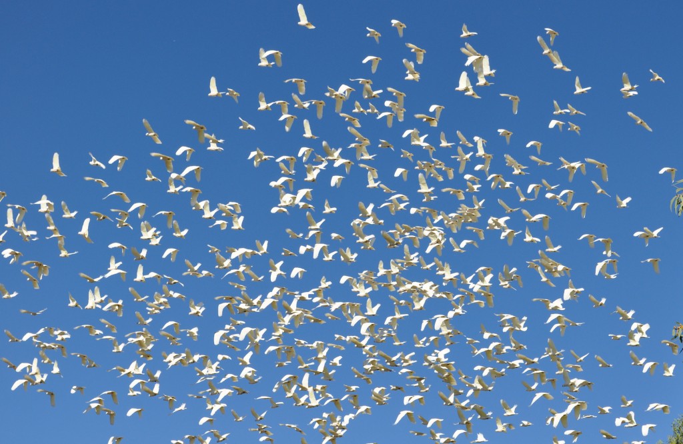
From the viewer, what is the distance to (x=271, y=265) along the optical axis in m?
31.3

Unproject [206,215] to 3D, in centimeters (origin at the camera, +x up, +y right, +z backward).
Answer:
(20, -424, -3191)

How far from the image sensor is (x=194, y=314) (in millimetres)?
32125

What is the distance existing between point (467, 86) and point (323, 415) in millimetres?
11255

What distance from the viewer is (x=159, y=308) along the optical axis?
31.3 meters

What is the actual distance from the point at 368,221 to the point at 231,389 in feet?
22.4

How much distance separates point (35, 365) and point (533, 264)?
15.7 metres

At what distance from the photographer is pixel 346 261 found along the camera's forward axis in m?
32.5

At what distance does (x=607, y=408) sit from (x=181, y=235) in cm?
1399

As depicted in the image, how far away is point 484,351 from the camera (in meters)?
32.2

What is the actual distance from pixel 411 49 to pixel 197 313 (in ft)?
35.3

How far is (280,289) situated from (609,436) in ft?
35.1

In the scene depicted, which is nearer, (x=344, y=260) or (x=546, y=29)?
(x=546, y=29)

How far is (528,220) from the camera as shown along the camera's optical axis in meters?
31.0

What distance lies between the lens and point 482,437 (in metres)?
30.2

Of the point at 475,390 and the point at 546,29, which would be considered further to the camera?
the point at 475,390

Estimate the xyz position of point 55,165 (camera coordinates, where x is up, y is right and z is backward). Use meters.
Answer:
(1.65, -8.35, -29.72)

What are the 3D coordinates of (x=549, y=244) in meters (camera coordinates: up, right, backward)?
(-0.69, 6.46, -31.53)

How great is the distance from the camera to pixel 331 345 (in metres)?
32.2

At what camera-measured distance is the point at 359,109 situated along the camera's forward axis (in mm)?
30078

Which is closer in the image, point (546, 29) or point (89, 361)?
point (546, 29)
